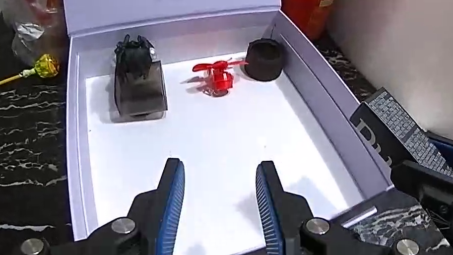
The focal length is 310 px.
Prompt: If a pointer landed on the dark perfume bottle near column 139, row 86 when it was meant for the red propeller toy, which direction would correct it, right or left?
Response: Right

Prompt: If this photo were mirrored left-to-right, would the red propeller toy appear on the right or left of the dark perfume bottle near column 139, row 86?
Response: Left

